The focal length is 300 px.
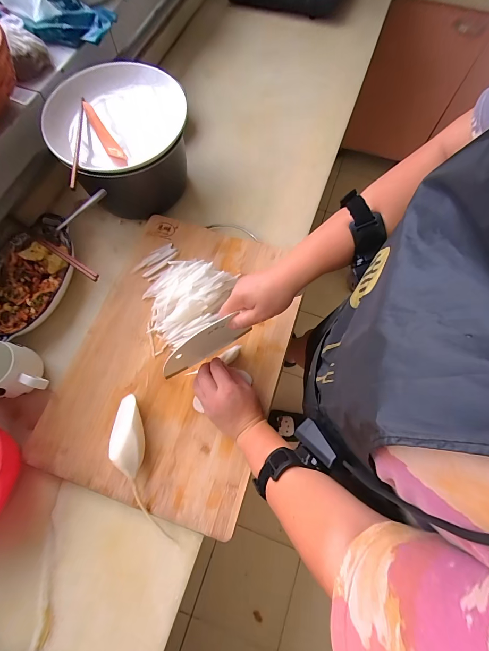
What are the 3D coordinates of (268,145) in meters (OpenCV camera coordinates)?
(0.055, -0.418, 0.698)

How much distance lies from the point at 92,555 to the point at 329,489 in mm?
355

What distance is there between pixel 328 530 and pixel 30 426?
48.3 centimetres

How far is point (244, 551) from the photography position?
3.488ft

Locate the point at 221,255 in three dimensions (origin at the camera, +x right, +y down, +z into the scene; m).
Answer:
(-0.045, -0.139, 0.595)

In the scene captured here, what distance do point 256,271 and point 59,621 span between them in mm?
589

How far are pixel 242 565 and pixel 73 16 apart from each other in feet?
5.10

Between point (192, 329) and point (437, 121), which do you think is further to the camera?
point (437, 121)

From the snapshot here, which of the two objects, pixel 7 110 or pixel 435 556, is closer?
pixel 435 556

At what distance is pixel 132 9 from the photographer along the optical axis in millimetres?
723

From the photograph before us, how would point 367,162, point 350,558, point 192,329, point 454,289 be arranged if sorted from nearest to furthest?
point 454,289 < point 350,558 < point 192,329 < point 367,162

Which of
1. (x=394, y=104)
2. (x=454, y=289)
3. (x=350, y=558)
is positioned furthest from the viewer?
(x=394, y=104)

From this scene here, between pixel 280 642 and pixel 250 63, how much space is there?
1774 mm

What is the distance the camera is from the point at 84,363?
1.692 feet

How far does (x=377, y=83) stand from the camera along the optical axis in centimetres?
120.2

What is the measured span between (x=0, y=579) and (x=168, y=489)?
27.5cm

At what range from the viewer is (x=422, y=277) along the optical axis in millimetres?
186

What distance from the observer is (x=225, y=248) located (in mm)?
597

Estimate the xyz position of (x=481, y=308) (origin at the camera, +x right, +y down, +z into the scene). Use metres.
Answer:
(0.120, -0.008, 0.153)

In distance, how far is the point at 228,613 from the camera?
3.305ft

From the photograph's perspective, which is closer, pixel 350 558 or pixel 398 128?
pixel 350 558

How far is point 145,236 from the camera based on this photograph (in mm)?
601

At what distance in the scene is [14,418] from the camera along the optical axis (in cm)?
49.9
